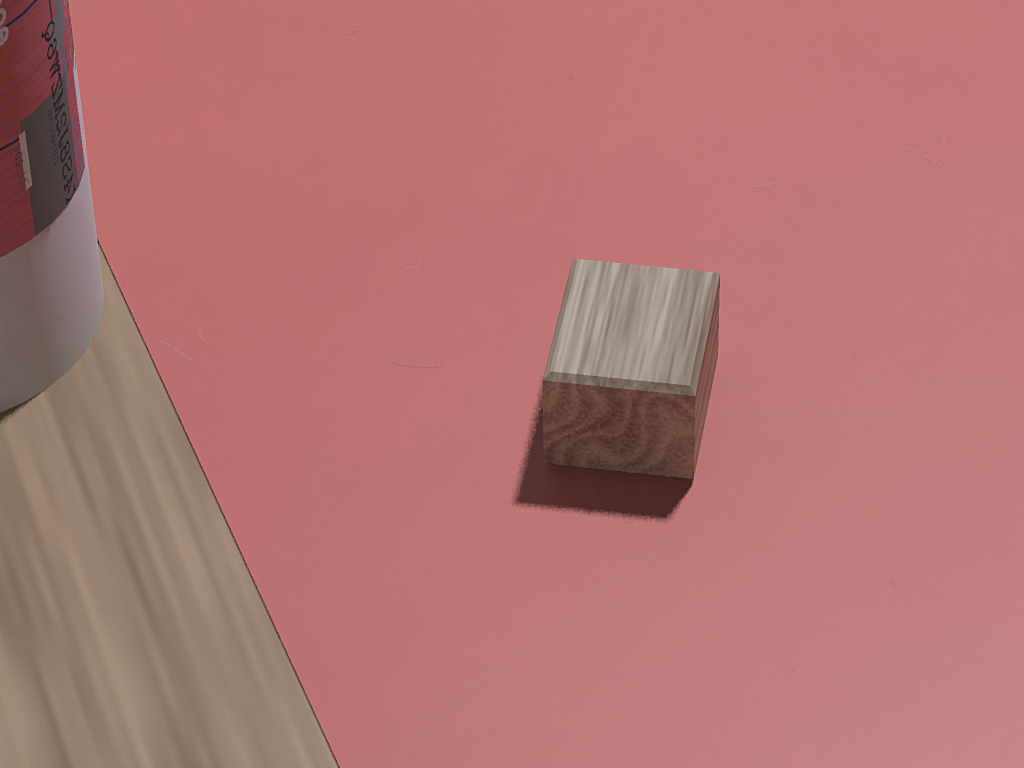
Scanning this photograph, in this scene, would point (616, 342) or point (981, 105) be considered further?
point (981, 105)

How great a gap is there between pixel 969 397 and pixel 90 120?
0.214m

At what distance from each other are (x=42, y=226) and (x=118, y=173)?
0.078 meters

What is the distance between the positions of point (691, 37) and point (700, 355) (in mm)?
140

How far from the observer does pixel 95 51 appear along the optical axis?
86.6 cm

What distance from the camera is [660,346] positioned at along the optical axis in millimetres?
748

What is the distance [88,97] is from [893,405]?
0.206 m

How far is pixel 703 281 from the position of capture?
30.02 inches

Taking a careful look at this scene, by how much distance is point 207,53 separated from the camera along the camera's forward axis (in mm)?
865

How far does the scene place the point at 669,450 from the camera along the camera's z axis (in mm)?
750

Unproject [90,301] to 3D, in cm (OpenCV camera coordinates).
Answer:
(-8.9, -1.7, 78.7)

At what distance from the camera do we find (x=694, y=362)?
744 mm

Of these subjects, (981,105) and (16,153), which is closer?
(16,153)

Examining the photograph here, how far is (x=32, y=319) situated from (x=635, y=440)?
0.417 ft

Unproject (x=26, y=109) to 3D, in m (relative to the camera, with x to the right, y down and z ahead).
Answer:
(-0.096, -0.054, 0.736)

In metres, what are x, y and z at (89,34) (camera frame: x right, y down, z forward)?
(-0.099, -0.082, 0.871)

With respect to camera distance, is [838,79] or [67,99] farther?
[838,79]

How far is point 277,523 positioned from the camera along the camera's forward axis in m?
0.749

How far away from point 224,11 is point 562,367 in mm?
175

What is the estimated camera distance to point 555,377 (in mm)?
743

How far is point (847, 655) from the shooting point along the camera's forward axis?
719 mm
